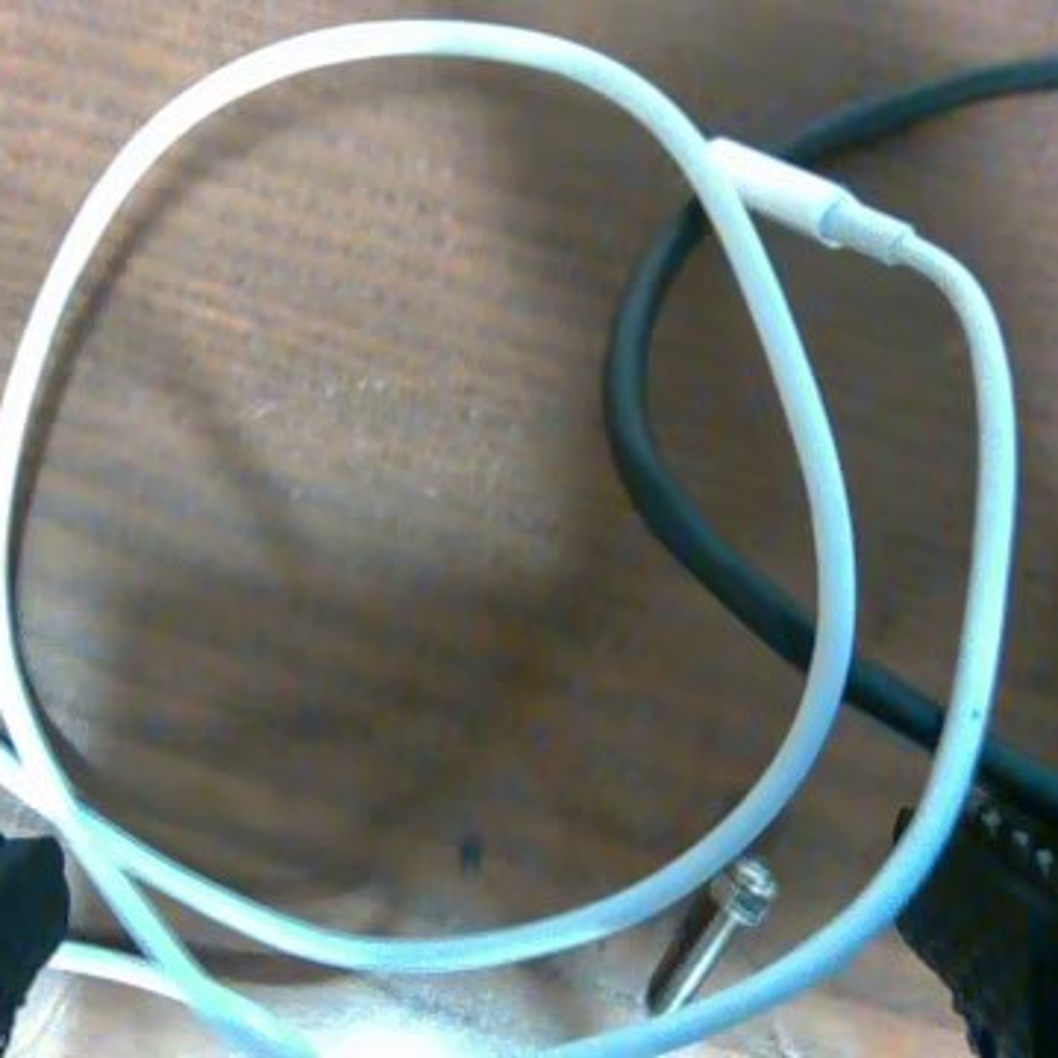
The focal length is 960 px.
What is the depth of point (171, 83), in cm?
12.8
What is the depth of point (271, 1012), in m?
0.117
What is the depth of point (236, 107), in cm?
12.7
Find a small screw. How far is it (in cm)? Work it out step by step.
Position in the image: (742, 894)
Endpoints: (646, 1002), (765, 867)
Apparent size = √((765 - 646)² + (1002 - 867)²) = 180 px
Actual size ≈ 2.2 cm
Distance = focal length × actual size / apparent size = 960 × 2.2 / 180 = 11.7 cm
